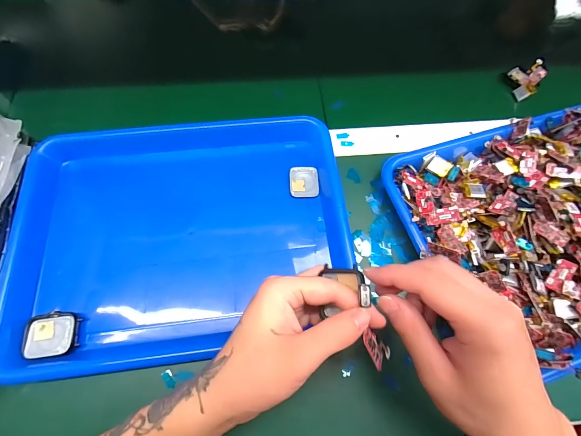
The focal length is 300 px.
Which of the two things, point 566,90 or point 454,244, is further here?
point 566,90

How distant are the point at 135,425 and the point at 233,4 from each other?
96.1 cm

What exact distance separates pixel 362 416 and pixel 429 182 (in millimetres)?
246

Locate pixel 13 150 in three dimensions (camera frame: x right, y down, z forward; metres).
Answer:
(-0.284, -0.069, 0.304)

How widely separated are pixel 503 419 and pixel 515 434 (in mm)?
11

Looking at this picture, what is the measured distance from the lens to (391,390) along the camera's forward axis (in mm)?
275

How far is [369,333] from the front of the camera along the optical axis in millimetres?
208

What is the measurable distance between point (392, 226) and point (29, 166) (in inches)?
15.81

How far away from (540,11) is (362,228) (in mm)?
1144

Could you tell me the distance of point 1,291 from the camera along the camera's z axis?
0.887 ft

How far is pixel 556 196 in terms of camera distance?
297mm

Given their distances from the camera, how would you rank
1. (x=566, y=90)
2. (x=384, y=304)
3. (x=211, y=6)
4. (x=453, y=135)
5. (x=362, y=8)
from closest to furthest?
1. (x=384, y=304)
2. (x=453, y=135)
3. (x=211, y=6)
4. (x=566, y=90)
5. (x=362, y=8)

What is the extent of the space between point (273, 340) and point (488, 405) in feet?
0.422

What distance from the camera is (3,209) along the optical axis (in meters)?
0.301

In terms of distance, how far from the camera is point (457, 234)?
293 millimetres

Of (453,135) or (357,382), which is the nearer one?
(357,382)

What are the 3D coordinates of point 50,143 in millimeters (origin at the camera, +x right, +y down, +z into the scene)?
(-262, -82, 324)

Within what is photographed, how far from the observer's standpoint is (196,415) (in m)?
0.181

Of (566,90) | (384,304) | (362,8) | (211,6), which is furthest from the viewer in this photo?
(362,8)

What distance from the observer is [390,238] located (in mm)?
328

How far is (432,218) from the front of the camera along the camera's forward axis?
30.2 cm

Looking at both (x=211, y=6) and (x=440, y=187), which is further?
(x=211, y=6)

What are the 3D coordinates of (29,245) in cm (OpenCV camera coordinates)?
(-26.2, 2.8, 29.8)
